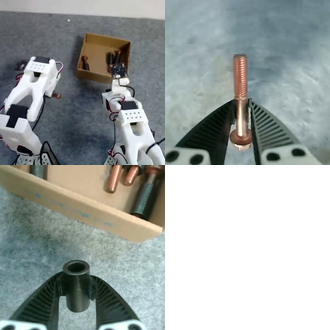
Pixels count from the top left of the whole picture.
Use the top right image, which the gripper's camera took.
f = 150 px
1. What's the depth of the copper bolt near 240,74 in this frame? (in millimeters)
113mm.
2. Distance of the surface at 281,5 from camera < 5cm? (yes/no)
No.
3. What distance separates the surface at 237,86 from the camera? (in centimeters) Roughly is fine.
12cm.
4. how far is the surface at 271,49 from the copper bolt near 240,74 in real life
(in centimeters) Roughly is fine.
3cm.
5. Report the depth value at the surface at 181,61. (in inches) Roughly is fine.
5in.
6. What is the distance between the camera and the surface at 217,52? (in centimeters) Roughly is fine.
12cm.
